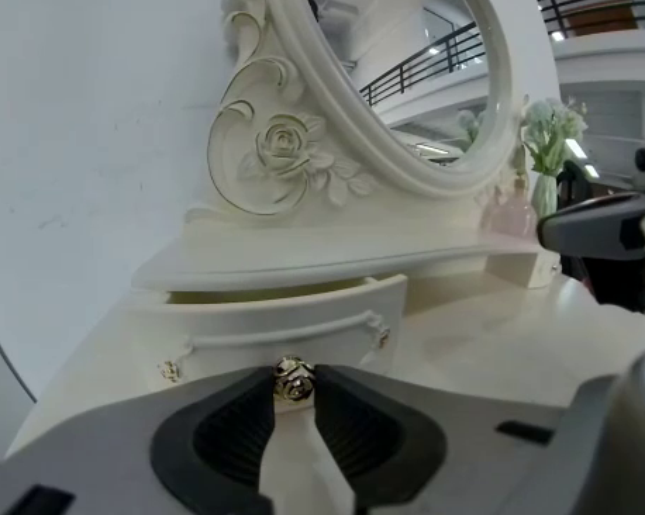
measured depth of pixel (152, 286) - 10.9 centimeters.
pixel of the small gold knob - (293, 380)
